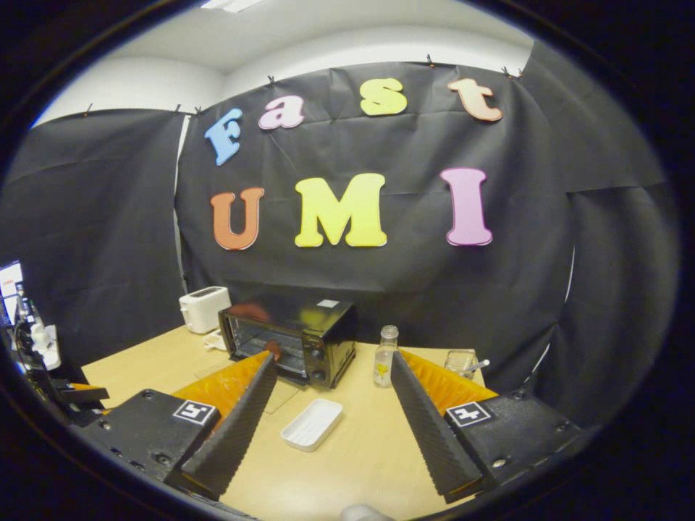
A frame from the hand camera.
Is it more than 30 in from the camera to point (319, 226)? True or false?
True.
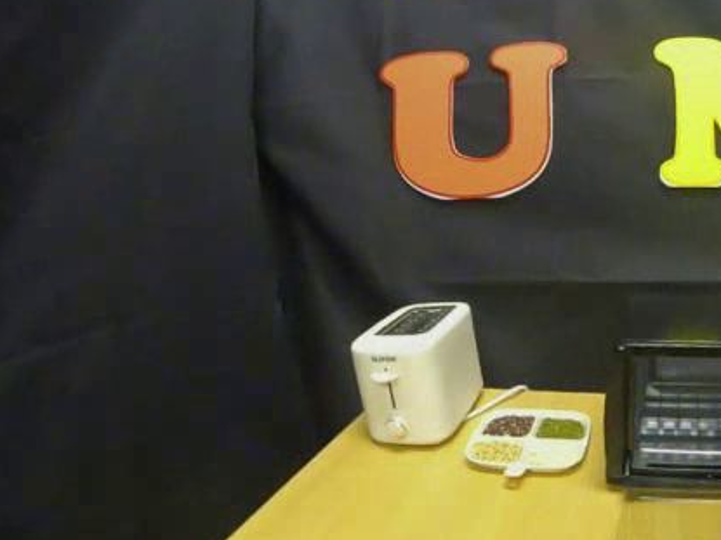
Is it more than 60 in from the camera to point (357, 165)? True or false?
False.
